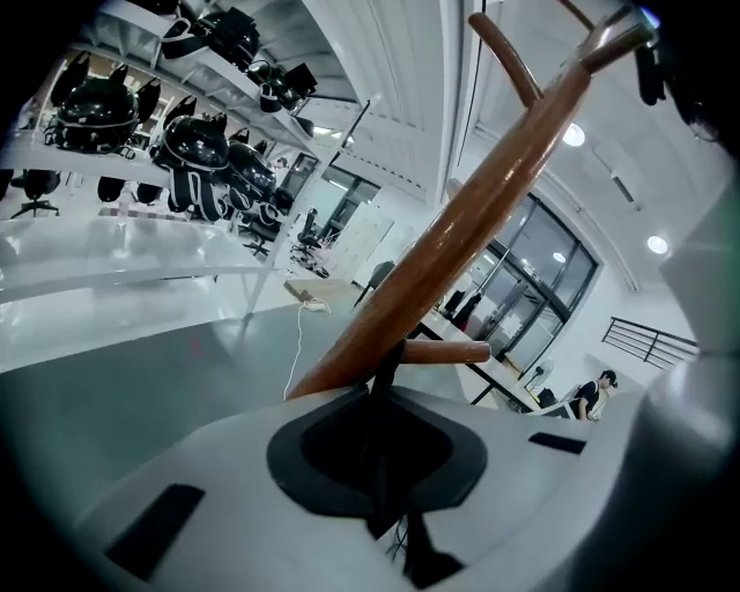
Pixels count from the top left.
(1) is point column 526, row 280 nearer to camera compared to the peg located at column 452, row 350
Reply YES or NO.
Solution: NO
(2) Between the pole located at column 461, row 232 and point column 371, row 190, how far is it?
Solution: 4.95 m
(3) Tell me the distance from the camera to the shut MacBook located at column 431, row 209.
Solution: I'd need a view that shows the shut MacBook, and this one doesn't.
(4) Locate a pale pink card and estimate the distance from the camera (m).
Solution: I don't see the pale pink card anywhere in the frame.
